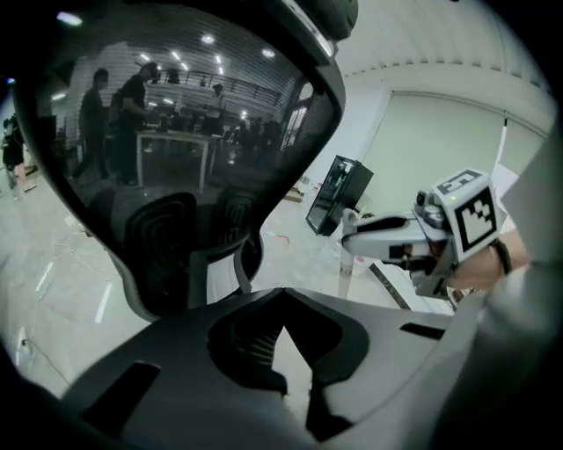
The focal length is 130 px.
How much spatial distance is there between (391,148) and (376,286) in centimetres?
198.4

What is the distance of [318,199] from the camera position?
1.87m

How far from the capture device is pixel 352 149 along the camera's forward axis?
2013 millimetres

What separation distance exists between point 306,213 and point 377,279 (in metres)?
1.43

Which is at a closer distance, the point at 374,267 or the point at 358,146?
the point at 374,267

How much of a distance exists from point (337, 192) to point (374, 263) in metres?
1.06

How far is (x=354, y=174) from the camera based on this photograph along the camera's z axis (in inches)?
54.70

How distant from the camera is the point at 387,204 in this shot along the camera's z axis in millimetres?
1633

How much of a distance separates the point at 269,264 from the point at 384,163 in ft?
7.26

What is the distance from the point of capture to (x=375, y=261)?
4.978 ft

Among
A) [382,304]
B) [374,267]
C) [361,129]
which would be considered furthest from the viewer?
[361,129]

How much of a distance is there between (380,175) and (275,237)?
73.67 inches

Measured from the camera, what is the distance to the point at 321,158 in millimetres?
2718

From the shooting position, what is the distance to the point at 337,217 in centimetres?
176.0

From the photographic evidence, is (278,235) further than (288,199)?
No

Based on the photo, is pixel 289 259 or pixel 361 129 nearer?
pixel 289 259

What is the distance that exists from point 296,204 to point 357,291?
181.9cm

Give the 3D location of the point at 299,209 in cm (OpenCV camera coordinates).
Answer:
(31.7, -26.0, 231.3)

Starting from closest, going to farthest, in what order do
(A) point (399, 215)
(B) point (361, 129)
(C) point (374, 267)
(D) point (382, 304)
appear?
(A) point (399, 215)
(D) point (382, 304)
(C) point (374, 267)
(B) point (361, 129)

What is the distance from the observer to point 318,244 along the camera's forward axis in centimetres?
165.5

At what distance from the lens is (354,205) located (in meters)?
1.73

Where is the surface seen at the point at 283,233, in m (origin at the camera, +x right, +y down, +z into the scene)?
(0.027, 0.109, 1.604)

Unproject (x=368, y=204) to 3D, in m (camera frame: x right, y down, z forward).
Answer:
(1.402, -0.325, 1.923)
